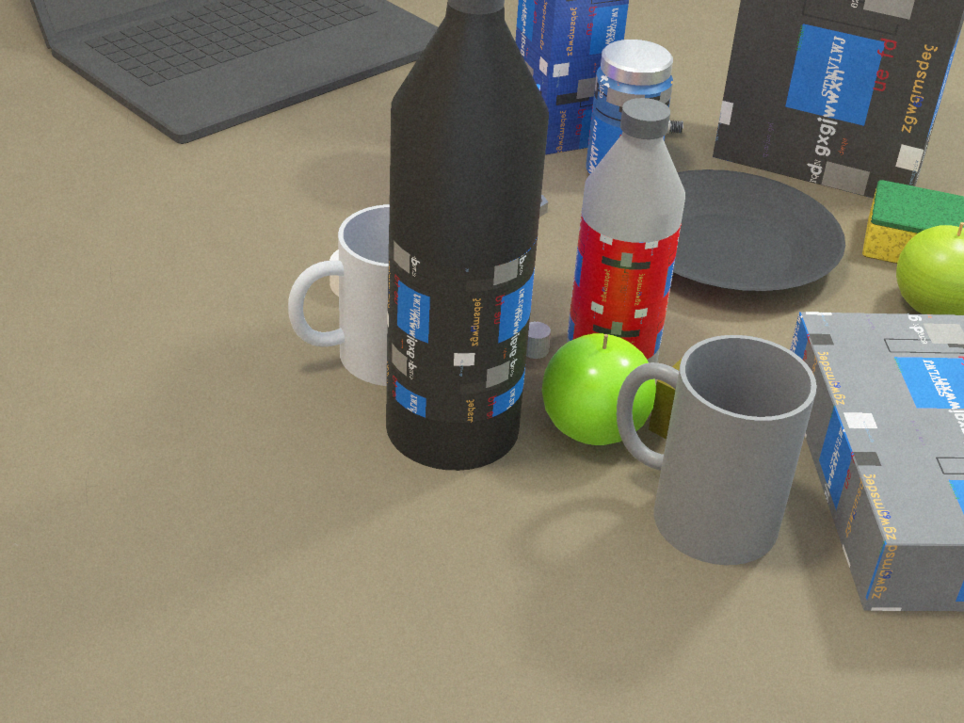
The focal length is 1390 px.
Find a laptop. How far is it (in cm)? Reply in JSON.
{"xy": [226, 53], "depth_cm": 129.2}
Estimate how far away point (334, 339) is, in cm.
93.9
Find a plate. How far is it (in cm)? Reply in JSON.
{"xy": [753, 232], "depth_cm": 111.3}
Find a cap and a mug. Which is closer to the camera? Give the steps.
Cap: at (538, 340), depth ≈ 96.5 cm
Mug: at (723, 450), depth ≈ 77.5 cm
Compare the depths: 77.5 < 96.5
Answer: mug
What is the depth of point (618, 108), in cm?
111.3
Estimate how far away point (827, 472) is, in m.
0.875
